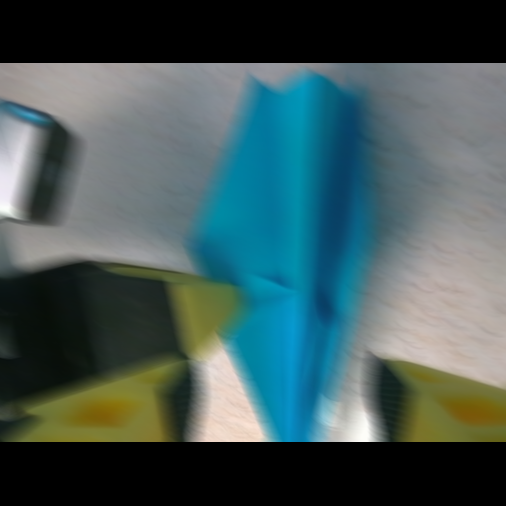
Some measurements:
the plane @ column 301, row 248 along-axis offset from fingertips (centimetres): 8.5
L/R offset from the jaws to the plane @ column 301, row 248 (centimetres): right: 0.9
